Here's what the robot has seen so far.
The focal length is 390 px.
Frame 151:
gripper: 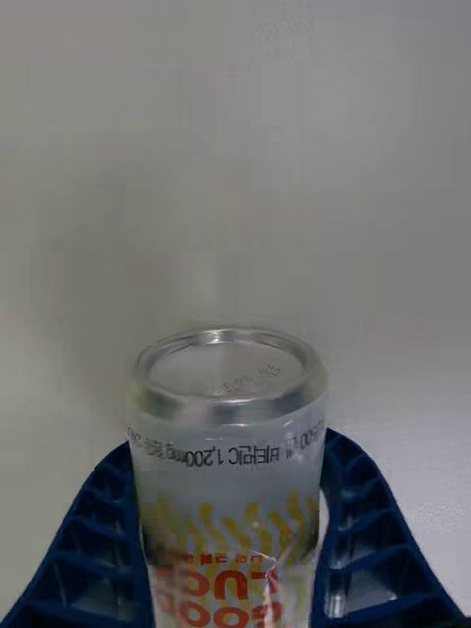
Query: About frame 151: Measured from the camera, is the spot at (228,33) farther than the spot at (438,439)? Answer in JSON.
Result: {"estimate": false}
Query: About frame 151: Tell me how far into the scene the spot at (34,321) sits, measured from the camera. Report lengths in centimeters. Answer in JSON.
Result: {"estimate_cm": 13.1}
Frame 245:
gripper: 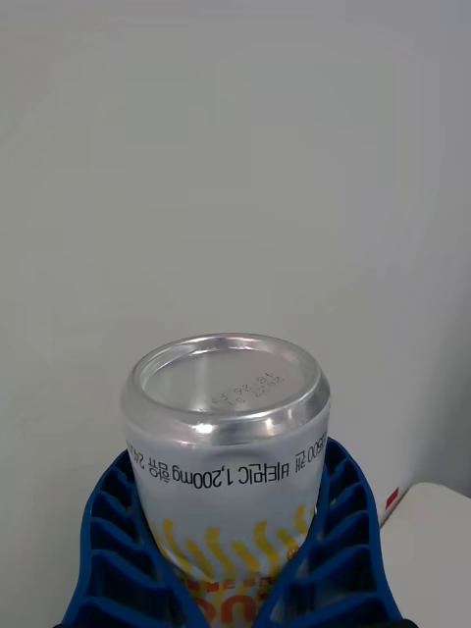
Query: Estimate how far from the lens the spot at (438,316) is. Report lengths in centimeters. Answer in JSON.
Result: {"estimate_cm": 50.9}
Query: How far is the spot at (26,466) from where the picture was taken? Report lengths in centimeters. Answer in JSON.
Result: {"estimate_cm": 18.7}
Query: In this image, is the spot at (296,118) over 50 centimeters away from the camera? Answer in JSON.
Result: {"estimate": false}
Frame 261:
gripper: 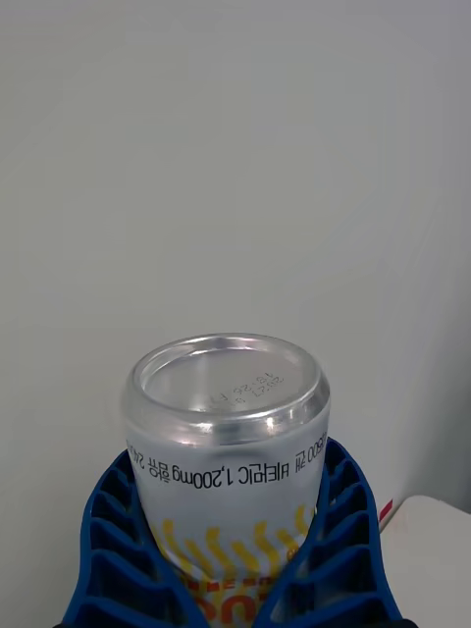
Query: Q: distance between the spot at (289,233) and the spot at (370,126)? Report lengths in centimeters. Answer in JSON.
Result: {"estimate_cm": 12.6}
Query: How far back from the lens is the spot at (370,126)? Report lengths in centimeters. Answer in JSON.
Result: {"estimate_cm": 31.2}
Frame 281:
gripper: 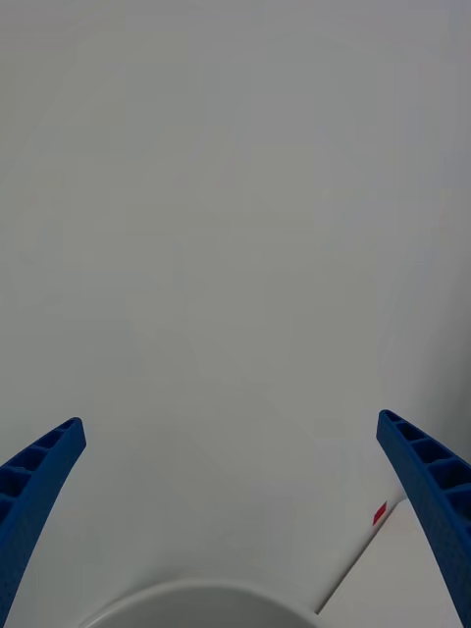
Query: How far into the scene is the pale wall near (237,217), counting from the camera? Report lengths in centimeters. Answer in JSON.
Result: {"estimate_cm": 24.2}
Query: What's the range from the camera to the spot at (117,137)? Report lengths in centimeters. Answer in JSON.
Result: {"estimate_cm": 17.9}
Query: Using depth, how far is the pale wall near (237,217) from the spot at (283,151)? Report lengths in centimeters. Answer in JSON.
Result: {"estimate_cm": 6.0}
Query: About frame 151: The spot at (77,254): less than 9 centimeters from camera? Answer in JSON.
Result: {"estimate": false}
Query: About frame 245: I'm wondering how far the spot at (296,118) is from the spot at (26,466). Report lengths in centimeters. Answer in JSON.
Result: {"estimate_cm": 26.1}
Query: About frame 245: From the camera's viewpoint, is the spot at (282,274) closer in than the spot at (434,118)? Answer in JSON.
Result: {"estimate": true}
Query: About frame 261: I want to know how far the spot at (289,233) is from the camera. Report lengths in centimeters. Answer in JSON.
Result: {"estimate_cm": 27.3}
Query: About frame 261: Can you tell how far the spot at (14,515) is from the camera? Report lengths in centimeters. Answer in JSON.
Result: {"estimate_cm": 18.0}
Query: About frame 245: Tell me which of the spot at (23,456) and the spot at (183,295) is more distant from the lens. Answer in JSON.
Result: {"estimate": "spot at (183,295)"}
